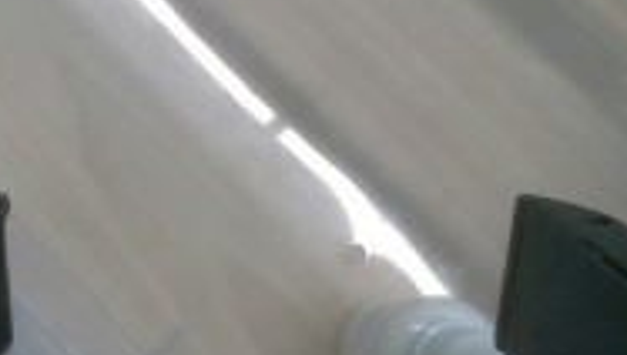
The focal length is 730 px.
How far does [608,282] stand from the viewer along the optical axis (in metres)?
0.088

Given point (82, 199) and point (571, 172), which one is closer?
point (82, 199)

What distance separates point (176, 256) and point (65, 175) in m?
0.044

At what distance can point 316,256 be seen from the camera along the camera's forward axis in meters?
0.232

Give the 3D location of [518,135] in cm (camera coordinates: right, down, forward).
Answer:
(6.4, -1.3, 24.9)

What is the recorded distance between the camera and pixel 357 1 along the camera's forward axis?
9.71 inches

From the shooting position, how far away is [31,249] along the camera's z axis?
21.7 centimetres

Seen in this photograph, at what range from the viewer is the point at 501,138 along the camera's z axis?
0.812 ft

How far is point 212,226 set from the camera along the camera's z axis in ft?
0.747

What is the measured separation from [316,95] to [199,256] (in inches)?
2.53

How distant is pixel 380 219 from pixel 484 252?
34 mm

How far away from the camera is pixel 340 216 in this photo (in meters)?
0.235

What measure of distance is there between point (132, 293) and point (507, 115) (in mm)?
133

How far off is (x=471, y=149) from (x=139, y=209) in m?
0.108

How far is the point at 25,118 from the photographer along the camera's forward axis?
0.732ft

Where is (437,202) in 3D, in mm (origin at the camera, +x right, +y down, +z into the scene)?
(38, 8, 241)

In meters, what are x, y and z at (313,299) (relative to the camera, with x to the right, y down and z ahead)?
(-0.001, 0.038, 0.229)

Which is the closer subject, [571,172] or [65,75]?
[65,75]

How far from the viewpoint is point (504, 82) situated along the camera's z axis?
0.823 feet

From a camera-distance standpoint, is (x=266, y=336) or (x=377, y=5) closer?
(x=266, y=336)

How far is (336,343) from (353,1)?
0.111 metres
